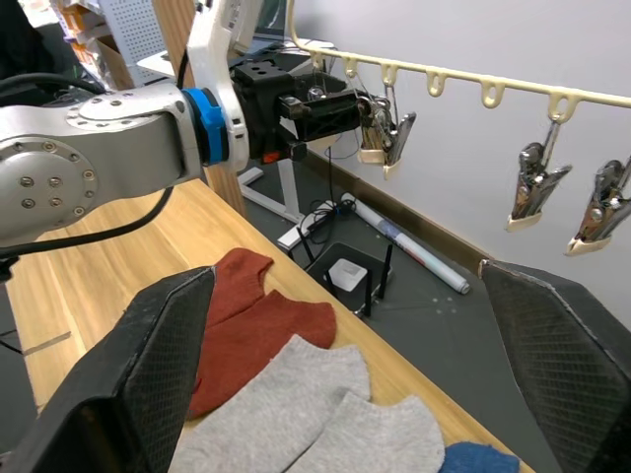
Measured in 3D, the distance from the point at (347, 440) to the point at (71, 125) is 30.9 cm.
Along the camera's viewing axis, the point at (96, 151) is 20.5 cm out.
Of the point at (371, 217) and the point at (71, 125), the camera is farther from the point at (371, 217).
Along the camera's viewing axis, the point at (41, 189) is 19.2 cm out.
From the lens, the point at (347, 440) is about 33.1 cm away.
